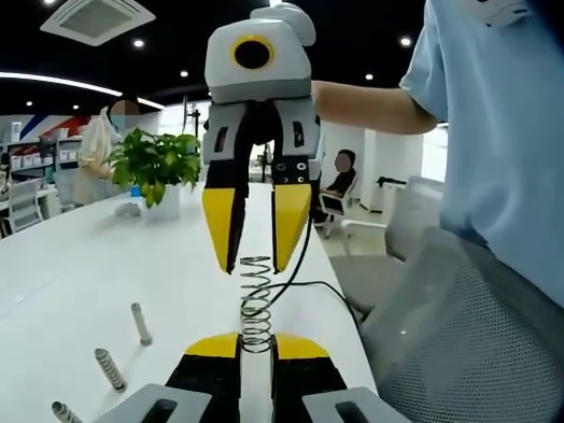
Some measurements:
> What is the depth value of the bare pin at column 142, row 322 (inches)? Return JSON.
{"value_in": 8}
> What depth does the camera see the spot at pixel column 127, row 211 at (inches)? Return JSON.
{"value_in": 30}
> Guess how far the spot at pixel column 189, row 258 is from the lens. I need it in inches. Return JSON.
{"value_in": 18}
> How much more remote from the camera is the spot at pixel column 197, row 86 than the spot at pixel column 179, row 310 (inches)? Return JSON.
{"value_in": 159}
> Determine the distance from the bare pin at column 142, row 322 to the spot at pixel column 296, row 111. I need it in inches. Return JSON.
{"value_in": 10}
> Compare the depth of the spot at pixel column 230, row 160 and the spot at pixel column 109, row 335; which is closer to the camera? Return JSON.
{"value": "spot at pixel column 230, row 160"}
